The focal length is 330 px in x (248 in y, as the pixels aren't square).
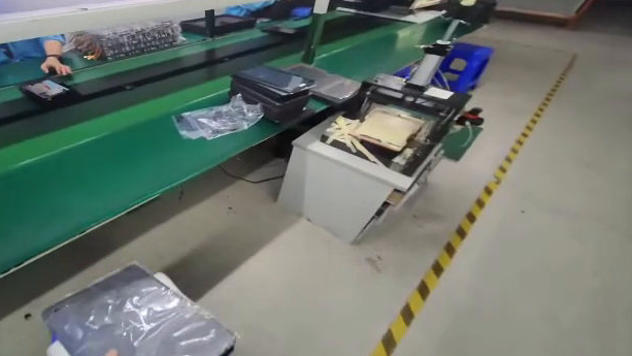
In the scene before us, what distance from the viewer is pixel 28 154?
71.7 cm

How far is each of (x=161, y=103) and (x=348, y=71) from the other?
3.810 feet

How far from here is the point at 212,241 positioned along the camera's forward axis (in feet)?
4.603

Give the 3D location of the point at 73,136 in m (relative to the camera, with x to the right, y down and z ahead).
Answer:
(-0.714, -0.150, 0.815)

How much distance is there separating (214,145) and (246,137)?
118mm

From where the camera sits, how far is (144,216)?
123.3cm

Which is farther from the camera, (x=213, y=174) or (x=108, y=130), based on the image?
(x=213, y=174)

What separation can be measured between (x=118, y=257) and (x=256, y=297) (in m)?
0.557

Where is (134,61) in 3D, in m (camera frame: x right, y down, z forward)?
(-0.846, -0.726, 1.305)

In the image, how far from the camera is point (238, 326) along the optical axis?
1.232 m

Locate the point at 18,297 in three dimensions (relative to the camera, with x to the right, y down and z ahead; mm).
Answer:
(-990, 556, 977)

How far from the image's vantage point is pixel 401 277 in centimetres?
165.1

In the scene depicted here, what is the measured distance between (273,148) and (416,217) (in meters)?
0.839

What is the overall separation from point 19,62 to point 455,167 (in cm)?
267.7

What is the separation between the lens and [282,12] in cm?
221.2

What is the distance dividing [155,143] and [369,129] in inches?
30.48

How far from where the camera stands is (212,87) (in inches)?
44.88

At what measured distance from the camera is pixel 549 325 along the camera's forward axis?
167.5cm

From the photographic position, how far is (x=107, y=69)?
1.192 metres
